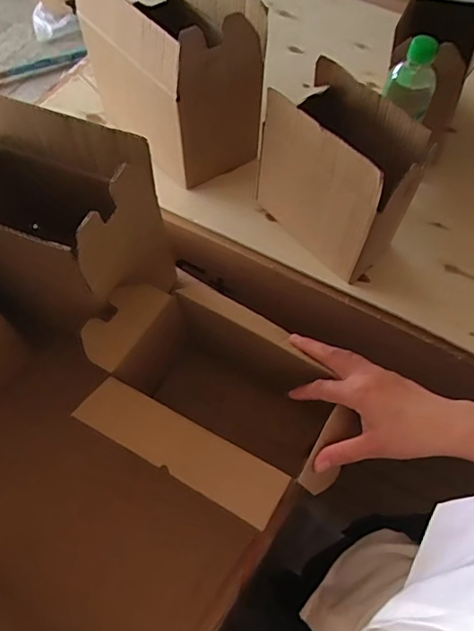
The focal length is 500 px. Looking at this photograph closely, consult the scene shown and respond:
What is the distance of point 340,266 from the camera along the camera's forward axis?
665 mm

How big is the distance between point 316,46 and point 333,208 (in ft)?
1.562

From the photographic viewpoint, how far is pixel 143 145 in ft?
1.602

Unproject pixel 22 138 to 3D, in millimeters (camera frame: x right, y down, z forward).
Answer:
(-232, -192, 549)

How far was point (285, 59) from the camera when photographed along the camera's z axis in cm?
98.9

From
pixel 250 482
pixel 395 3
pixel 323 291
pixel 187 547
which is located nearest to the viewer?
pixel 250 482

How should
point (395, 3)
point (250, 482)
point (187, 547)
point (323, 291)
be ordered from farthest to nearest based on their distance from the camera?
point (395, 3)
point (323, 291)
point (187, 547)
point (250, 482)

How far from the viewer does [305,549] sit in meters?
1.211

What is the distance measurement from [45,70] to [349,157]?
7.442 feet

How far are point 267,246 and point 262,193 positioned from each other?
0.082 metres

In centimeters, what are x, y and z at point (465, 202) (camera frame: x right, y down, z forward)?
(35.1, -17.3, 77.4)

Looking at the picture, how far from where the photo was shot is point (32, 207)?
2.248ft

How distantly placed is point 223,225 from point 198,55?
219mm

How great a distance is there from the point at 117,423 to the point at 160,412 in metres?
0.038

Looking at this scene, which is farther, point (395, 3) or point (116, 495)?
point (395, 3)

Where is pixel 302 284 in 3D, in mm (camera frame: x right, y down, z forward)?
(91, -43, 693)

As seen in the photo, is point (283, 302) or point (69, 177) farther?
point (283, 302)

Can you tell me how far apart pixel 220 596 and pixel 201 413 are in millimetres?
184

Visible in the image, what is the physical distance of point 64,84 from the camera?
91.4 cm

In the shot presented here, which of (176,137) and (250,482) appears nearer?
(250,482)

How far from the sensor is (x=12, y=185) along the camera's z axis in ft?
2.161

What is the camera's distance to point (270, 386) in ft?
1.835

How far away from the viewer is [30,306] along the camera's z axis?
23.77 inches
